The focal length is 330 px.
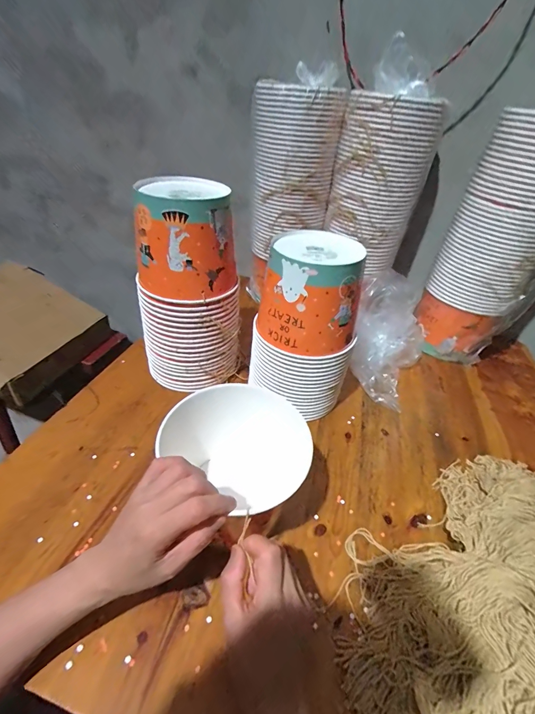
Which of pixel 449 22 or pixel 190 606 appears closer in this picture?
pixel 190 606

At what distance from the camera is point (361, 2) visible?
564 millimetres

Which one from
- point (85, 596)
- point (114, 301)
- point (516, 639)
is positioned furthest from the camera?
point (114, 301)

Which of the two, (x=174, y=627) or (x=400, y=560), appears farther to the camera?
(x=400, y=560)

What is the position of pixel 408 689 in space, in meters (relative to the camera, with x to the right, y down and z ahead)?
(0.129, 0.304, 0.299)

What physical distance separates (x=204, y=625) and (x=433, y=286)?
673 mm

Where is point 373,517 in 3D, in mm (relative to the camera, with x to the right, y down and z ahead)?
(142, 214, 435)

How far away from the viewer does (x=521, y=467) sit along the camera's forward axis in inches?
18.39

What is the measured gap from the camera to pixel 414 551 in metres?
0.395

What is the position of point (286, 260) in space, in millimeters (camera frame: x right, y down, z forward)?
(24, -122, 411)

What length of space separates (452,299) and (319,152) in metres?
0.385

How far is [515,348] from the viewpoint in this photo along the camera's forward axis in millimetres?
802

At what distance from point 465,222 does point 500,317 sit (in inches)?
7.64

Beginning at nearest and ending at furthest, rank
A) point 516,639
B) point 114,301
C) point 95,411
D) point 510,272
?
point 516,639, point 95,411, point 510,272, point 114,301

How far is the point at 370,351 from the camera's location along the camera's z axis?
63.3 cm

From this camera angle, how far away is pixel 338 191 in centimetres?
63.0

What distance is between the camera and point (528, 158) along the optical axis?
0.528m

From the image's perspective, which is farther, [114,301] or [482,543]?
[114,301]

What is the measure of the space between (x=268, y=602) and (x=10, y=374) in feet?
2.802

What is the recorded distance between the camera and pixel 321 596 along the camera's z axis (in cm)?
36.2

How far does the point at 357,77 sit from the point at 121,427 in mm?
760

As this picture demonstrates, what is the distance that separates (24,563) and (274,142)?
2.339 feet

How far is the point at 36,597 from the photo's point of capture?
280 millimetres
